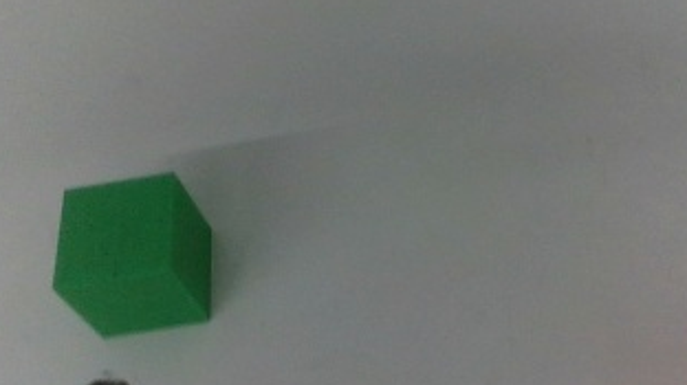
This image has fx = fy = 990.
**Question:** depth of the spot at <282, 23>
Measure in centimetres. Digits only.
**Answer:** 53.3

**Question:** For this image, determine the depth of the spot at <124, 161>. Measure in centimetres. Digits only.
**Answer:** 49.8

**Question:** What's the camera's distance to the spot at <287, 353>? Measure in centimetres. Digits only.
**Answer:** 42.7

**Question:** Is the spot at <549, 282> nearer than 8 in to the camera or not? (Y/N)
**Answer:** N

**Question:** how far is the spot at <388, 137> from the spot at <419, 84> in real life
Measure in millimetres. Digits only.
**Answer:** 35

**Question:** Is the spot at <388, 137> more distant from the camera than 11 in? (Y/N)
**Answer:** Y

